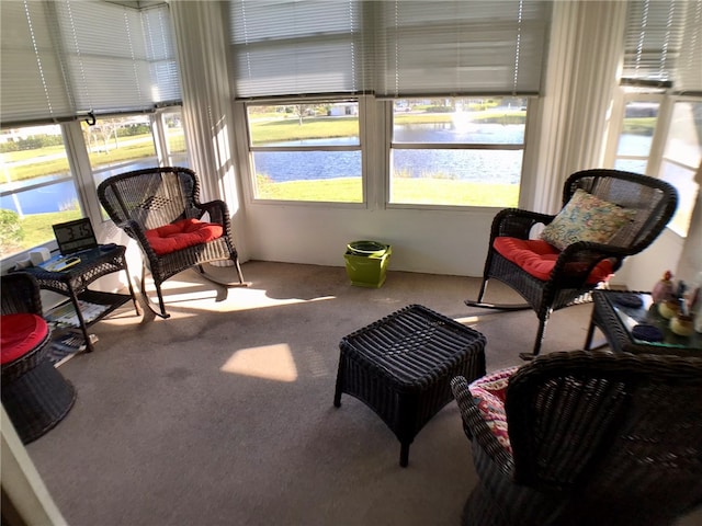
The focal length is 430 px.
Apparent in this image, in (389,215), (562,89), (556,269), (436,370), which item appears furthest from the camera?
(389,215)

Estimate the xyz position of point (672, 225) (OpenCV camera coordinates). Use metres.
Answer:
(2.05, -0.24, 2.72)

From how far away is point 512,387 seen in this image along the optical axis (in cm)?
94

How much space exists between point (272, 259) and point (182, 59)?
1.79 m

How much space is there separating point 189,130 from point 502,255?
2667mm

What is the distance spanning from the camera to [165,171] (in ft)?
11.2

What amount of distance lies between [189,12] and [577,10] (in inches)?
107

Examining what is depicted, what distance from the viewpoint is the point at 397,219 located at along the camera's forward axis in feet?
11.7

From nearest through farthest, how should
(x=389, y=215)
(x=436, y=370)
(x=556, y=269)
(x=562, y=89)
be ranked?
(x=436, y=370) → (x=556, y=269) → (x=562, y=89) → (x=389, y=215)

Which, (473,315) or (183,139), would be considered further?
(183,139)

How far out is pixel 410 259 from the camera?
3639 millimetres

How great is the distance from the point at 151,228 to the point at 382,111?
79.0 inches

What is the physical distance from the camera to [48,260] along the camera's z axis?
2.71 meters

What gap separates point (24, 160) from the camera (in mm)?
2666

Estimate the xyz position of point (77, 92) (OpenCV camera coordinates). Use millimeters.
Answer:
(-1879, -1171, 2932)

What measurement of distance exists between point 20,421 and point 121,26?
114 inches

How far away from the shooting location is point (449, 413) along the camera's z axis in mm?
2043

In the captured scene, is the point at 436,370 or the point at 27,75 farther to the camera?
the point at 27,75

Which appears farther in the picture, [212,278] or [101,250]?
[212,278]

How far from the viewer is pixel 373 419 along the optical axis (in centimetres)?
201

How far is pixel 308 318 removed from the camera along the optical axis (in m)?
2.95

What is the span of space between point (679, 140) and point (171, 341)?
3439 mm

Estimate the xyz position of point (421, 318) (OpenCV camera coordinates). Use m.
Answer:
(0.35, 0.27, 2.11)
